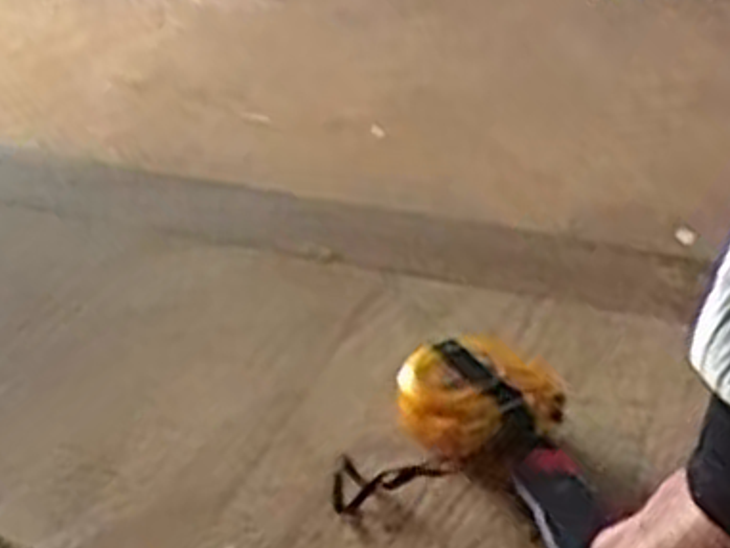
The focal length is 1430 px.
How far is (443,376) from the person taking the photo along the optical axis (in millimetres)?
813

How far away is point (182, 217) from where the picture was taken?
1.040 meters

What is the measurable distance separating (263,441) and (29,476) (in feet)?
0.444

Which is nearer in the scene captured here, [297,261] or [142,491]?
[142,491]

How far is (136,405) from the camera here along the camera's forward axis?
857 mm

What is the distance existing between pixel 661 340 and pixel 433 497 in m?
0.200

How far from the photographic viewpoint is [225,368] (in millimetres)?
895

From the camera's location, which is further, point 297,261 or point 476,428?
point 297,261

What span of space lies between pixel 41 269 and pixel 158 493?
24.9 cm

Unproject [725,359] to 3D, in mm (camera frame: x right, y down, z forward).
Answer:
(125, 30, 500)

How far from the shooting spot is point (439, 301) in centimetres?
94.0

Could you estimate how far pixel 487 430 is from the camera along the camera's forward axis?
2.630 feet

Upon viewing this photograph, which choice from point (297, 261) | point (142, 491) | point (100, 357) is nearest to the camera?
point (142, 491)

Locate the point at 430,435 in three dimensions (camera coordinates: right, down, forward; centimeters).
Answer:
(3.6, 9.1, 79.6)

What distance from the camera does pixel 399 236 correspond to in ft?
3.369

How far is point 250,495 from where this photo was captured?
0.787m

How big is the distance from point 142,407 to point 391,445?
160mm

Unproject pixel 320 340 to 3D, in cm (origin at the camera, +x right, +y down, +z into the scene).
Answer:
(-2.9, 4.3, 92.1)

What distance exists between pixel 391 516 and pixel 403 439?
0.168 ft

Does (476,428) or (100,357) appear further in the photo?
(100,357)

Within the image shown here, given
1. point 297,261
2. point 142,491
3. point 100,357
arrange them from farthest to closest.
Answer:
point 297,261
point 100,357
point 142,491

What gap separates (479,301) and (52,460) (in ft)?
0.978

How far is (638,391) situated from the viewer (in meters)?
0.847
